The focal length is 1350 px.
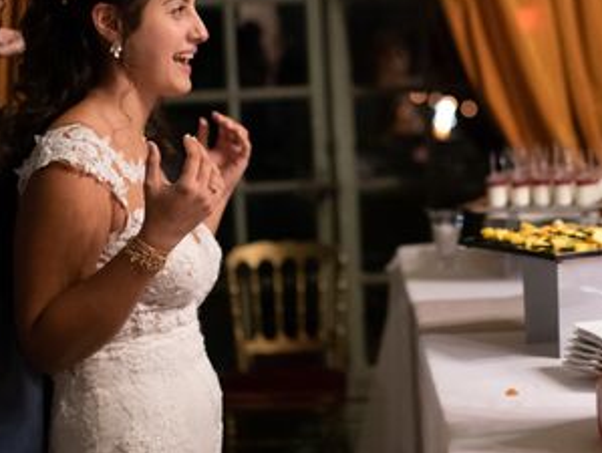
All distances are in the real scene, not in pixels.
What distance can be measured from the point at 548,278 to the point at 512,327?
327mm

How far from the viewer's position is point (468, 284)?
3.47m

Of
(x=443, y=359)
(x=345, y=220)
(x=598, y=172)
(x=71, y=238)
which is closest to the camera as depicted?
(x=71, y=238)

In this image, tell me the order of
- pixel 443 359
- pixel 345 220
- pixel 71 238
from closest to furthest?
pixel 71 238, pixel 443 359, pixel 345 220

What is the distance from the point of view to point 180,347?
7.16ft

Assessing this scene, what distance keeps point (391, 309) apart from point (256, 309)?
3.43 ft

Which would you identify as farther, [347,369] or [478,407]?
[347,369]

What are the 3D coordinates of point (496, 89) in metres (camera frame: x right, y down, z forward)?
(0.68, -0.48, 4.70)

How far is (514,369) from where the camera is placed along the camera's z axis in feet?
7.92

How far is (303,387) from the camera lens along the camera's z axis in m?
4.34

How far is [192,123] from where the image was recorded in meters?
5.21

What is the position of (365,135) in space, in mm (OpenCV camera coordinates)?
(243, -341, 5081)

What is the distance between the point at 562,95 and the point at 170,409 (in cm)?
288

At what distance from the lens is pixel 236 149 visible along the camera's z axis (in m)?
2.26

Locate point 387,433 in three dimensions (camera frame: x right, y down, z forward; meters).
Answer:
(0.23, 0.56, 3.64)

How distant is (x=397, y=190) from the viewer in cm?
507

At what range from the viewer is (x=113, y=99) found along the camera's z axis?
86.4 inches

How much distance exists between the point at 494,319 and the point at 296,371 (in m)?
1.61

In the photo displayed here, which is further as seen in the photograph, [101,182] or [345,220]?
[345,220]

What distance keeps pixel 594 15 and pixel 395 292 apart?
55.6 inches

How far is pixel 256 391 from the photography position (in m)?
4.33

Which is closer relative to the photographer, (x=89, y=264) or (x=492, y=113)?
(x=89, y=264)

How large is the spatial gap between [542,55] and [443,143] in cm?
54
